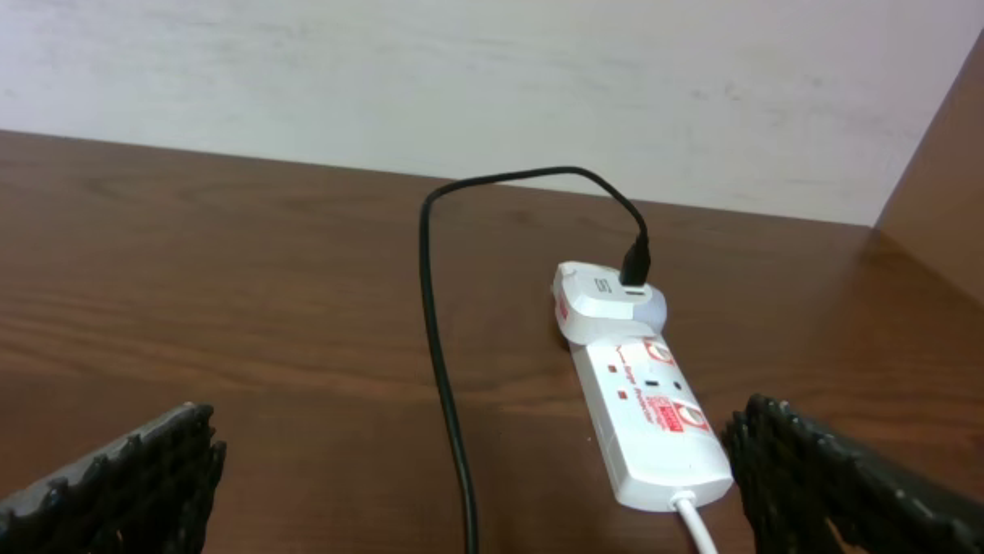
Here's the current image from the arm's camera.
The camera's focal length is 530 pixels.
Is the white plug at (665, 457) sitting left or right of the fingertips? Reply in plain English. It's right for the white plug at (665, 457).
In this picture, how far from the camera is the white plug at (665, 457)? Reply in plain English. The depth is 0.271 metres.
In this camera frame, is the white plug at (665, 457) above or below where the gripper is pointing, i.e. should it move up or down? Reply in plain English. It's down.
